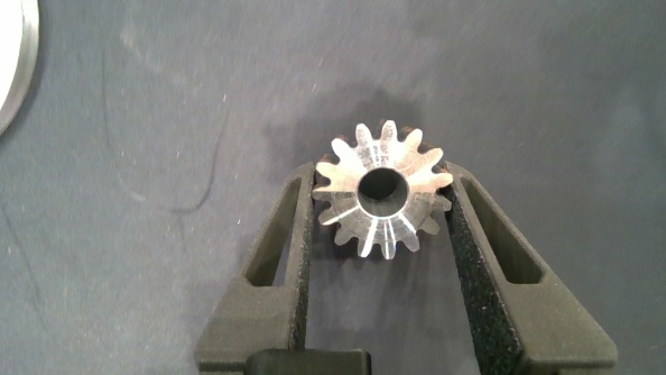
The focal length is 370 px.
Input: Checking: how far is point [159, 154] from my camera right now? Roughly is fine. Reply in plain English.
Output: 0.15 metres or so.
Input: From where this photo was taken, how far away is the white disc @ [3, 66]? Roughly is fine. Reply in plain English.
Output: It's 0.14 metres away.
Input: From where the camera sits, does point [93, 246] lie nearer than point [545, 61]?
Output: no
